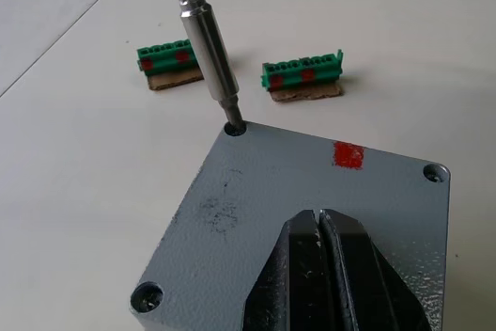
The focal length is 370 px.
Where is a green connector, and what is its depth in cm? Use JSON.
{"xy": [317, 69], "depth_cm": 20.7}
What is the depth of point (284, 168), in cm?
11.5
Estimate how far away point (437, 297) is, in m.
0.090
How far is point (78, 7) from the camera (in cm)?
25.4
